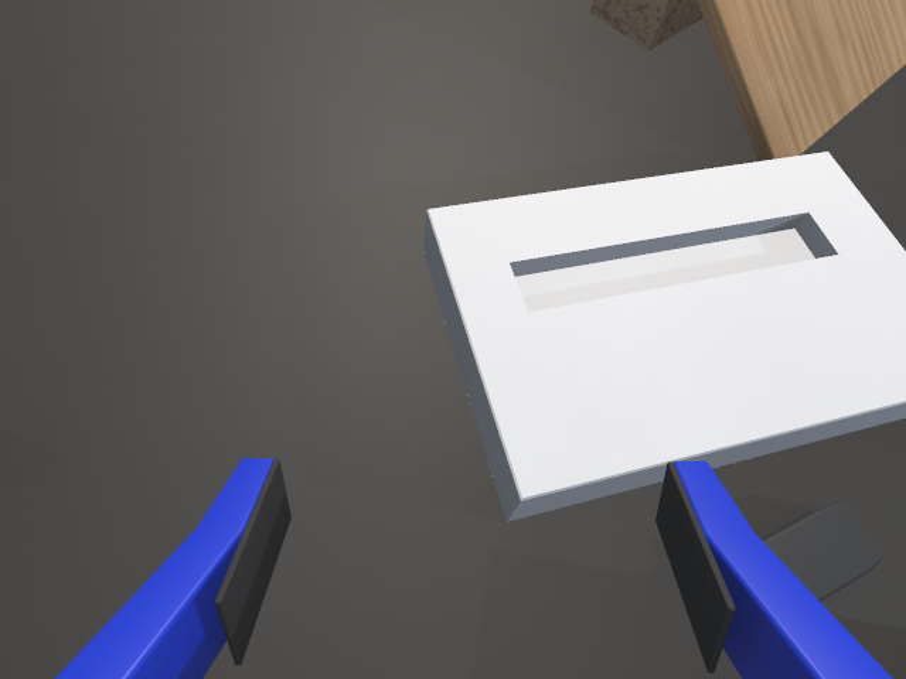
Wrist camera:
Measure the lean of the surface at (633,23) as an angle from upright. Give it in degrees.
Approximately 0°
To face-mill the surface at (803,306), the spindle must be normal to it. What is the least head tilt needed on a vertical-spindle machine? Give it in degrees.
Approximately 0°
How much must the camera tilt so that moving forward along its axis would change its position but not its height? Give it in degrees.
Approximately 60°
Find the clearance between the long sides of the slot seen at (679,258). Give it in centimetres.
Approximately 1.8 cm
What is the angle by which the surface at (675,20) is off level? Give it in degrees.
Approximately 90°
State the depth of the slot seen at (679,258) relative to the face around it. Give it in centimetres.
Approximately 0.8 cm
